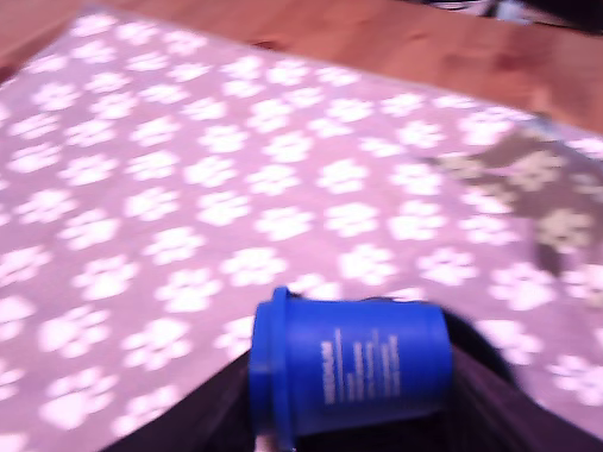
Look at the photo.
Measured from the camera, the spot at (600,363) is 274 mm away.
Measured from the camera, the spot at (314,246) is 336 mm away.
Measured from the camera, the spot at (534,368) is 273 mm away.
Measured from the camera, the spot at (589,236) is 337 mm away.
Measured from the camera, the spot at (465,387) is 104 mm away.
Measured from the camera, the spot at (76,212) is 360 mm away.
